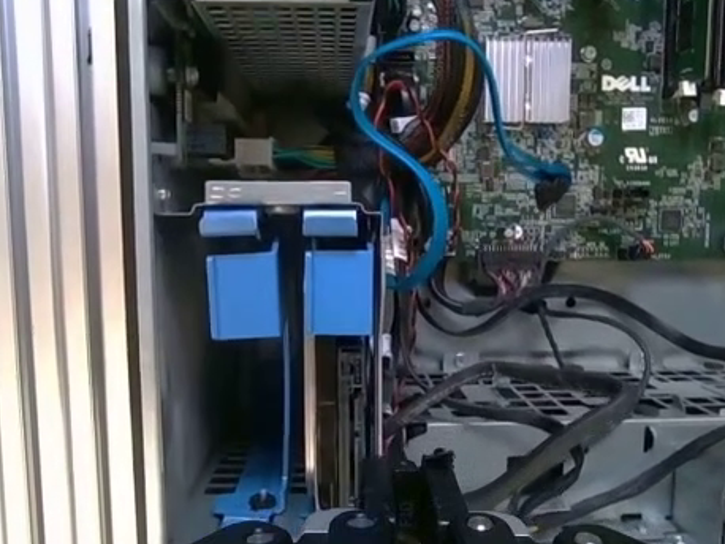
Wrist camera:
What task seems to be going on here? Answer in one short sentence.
A gripper seems to be working inside an open desktop computer.
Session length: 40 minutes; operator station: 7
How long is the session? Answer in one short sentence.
The session is 40 minutes long.
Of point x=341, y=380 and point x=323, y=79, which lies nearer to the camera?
Point x=341, y=380
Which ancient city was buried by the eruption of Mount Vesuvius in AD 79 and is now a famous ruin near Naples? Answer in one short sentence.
The city was Pompeii.
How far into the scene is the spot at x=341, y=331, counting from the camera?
~19.3 cm
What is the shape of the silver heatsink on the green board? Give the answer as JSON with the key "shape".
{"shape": "rectangular"}
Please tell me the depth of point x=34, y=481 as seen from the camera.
~34.2 cm
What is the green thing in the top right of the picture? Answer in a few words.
A computer circuit board
